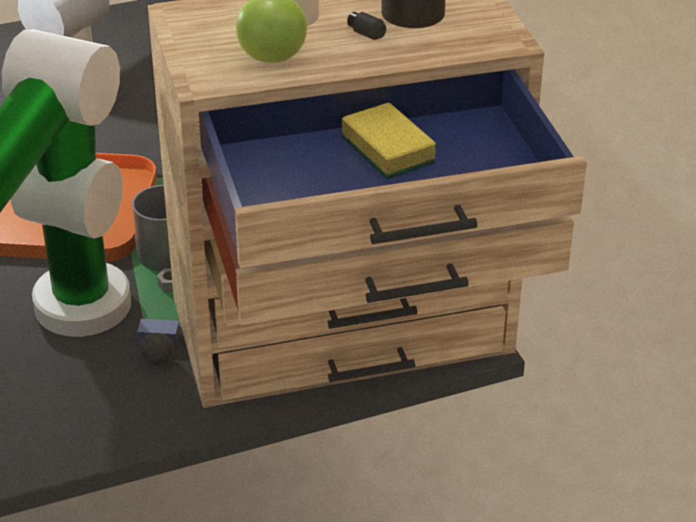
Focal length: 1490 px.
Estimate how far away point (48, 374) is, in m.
1.949
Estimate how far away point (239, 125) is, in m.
1.696
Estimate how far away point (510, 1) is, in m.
4.077
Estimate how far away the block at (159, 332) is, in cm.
198.7
